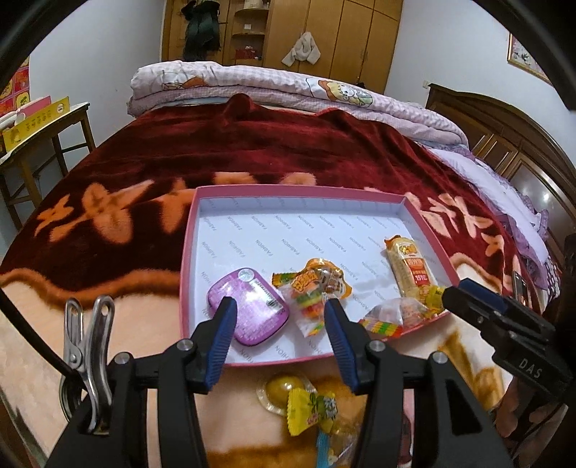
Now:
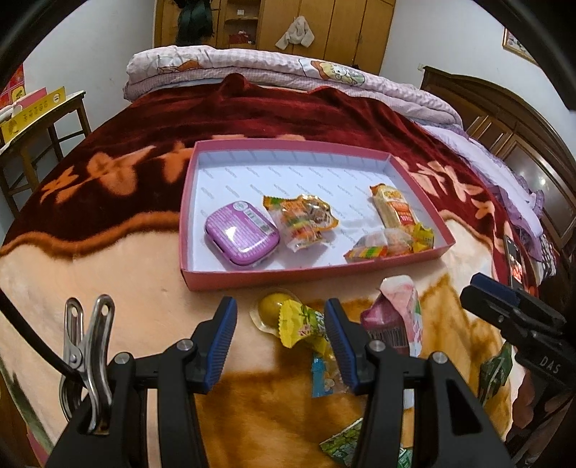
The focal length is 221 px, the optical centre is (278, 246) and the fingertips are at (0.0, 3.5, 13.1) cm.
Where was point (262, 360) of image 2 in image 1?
[268, 436]
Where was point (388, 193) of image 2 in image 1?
[403, 248]
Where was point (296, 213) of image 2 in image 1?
[308, 291]
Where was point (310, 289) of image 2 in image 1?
[319, 365]
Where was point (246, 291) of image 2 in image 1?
[253, 370]
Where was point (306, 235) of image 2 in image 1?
[318, 314]
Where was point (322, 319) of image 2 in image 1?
[330, 404]
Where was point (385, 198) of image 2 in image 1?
[400, 254]
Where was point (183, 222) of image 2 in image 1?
[183, 286]
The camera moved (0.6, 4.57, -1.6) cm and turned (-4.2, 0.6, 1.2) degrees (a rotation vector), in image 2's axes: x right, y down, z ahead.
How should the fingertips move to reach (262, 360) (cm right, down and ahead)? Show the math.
In image 1: (268, 436)
Lens distortion: too large to triangulate
Estimated depth: about 13.6 cm
Right of the camera: about -1.1 cm
Down from the camera: about 7.8 cm
Offset = (right, down, depth) - fingertips = (-1.1, 7.8, 13.6) - (0.0, 3.5, 13.1) = (-1.1, 4.3, 0.5) cm
If I closed now, would that point be between the fingertips? no
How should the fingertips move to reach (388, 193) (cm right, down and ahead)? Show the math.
In image 1: (403, 248)
Lens distortion: too large to triangulate
Estimated depth: about 23.1 cm
Right of the camera: about 12.9 cm
Down from the camera: about -6.2 cm
Offset = (right, down, depth) - fingertips = (12.9, -6.2, 23.1) - (0.0, 3.5, 13.1) = (12.9, -9.7, 10.0) cm
If I closed now, would that point be between the fingertips? no
